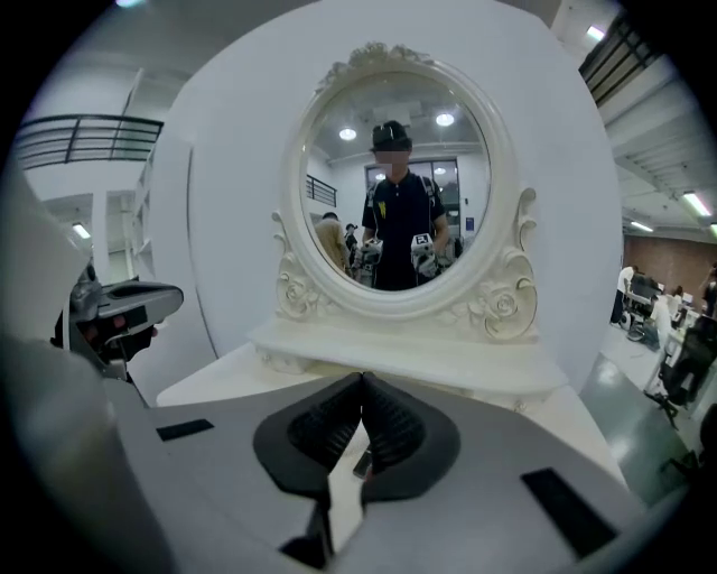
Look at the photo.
Q1. How far off is the raised shelf near (403, 348) from whoever took this picture in centimeters?
A1. Roughly 34.4 centimeters

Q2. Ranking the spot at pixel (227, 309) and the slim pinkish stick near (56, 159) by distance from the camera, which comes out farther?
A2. This image doesn't seem to have a slim pinkish stick in it.

Q3. how far away is the spot at pixel (263, 249) from the camera in this shot
(Unit: centimeters)
A3. Roughly 49.0 centimeters

Q4. How far does the spot at pixel (365, 329) sit from the spot at pixel (288, 244) in centimeters?
A4. Roughly 30.8 centimeters

